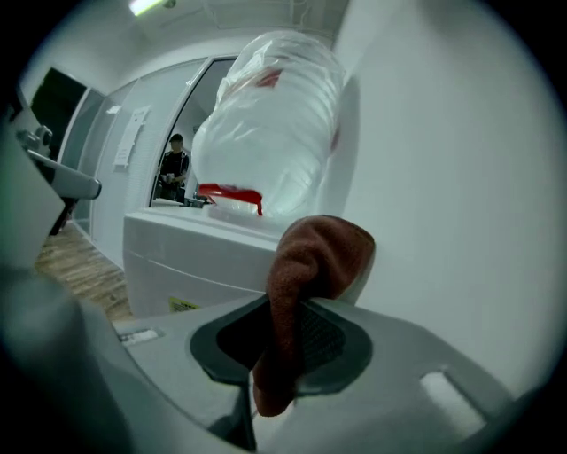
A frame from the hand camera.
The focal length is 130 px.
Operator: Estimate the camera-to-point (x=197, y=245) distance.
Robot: 11.7cm.
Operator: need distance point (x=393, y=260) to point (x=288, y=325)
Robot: 8.5cm.
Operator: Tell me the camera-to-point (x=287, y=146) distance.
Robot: 16.3cm.
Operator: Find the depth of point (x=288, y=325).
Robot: 8.3cm.
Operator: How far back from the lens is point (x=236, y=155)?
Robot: 16.0cm.
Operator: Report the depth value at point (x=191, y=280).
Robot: 12.1cm.
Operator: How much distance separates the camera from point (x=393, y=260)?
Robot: 7.2cm.
